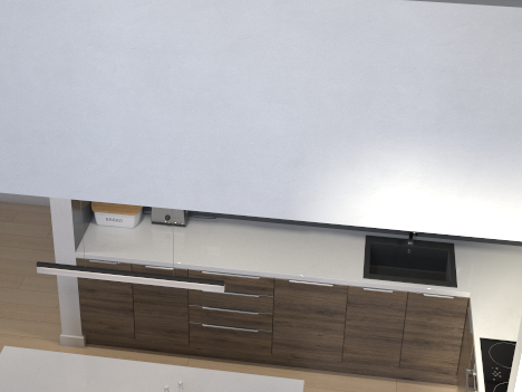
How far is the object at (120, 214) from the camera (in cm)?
724.2
